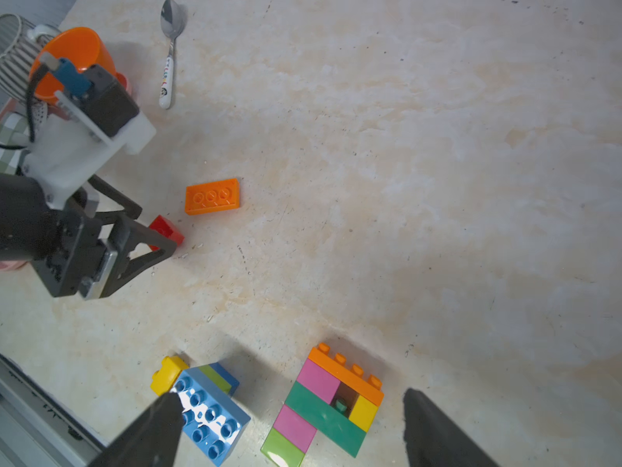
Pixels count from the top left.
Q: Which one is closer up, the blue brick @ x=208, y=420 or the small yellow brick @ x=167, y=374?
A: The blue brick is closer to the camera.
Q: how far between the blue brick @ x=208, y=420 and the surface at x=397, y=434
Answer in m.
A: Best guess: 0.150 m.
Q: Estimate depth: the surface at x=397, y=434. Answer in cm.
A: Maybe 21.0 cm.
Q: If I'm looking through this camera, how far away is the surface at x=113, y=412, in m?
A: Depth: 0.247 m.
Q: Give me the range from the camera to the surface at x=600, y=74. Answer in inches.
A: Around 11.1 in.
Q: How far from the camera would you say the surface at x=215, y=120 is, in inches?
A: I'd estimate 13.4 in.
